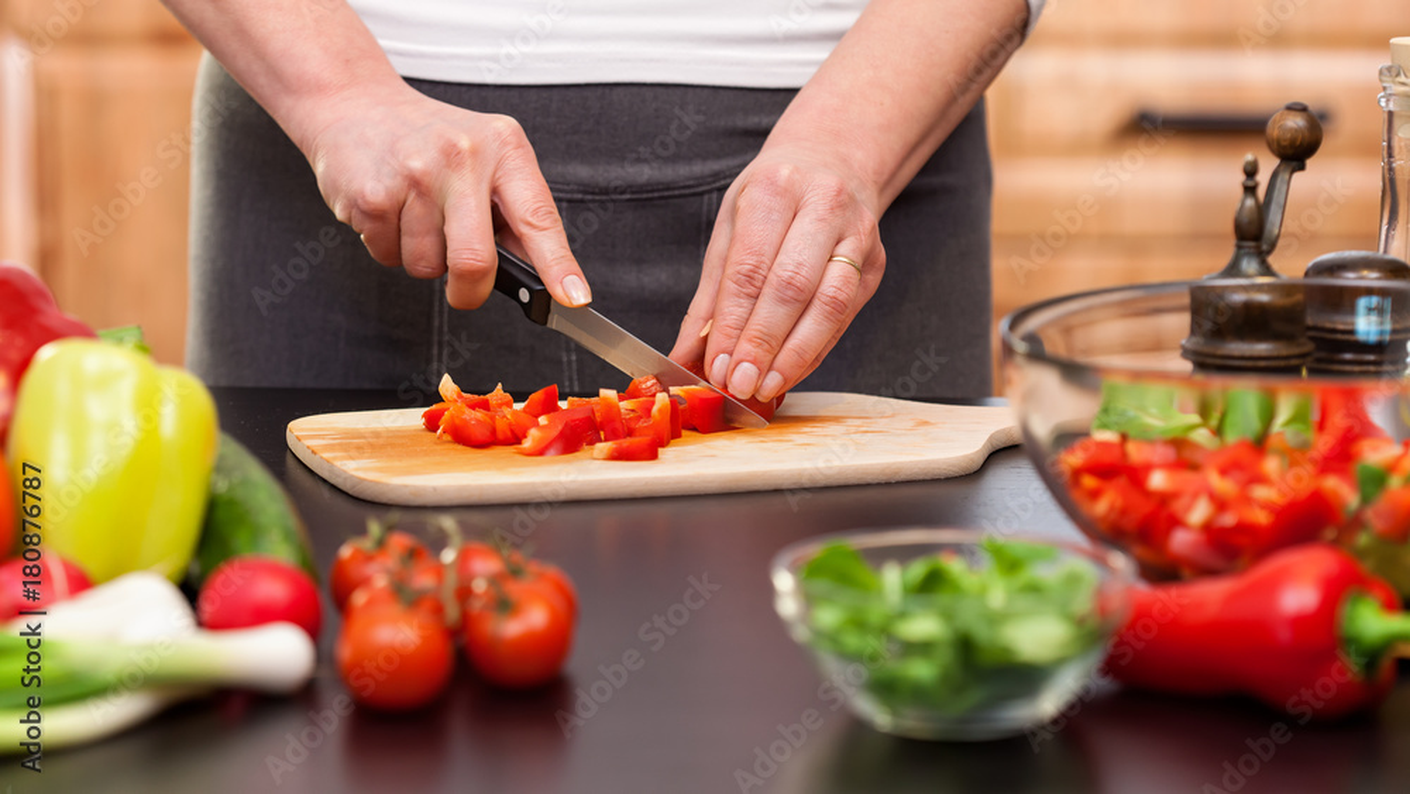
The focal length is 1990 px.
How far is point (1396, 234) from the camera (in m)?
1.07
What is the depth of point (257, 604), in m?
0.62
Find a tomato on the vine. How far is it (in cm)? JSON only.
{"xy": [394, 648], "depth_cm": 60.2}
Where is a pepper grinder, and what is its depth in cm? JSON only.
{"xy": [1248, 279], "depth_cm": 79.9}
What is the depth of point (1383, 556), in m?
0.64
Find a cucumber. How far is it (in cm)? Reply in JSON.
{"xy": [248, 515], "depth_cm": 67.1}
